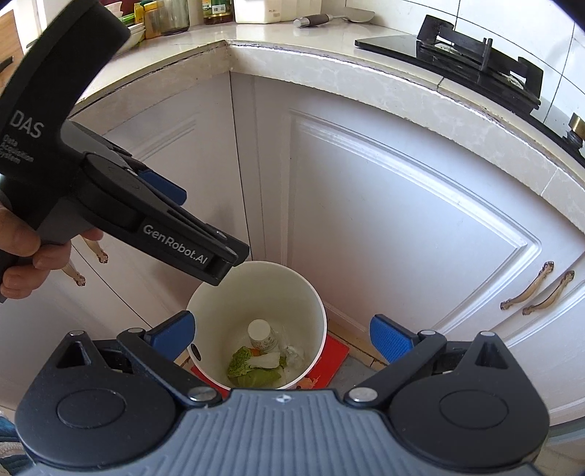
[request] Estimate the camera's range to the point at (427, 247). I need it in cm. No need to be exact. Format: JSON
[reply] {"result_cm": 42}
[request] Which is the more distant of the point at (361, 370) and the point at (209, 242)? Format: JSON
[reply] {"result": "point at (361, 370)"}
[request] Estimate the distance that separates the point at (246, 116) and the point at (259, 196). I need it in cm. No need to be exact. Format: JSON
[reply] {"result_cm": 20}
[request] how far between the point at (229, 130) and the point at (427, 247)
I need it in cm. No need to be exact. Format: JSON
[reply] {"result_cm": 43}
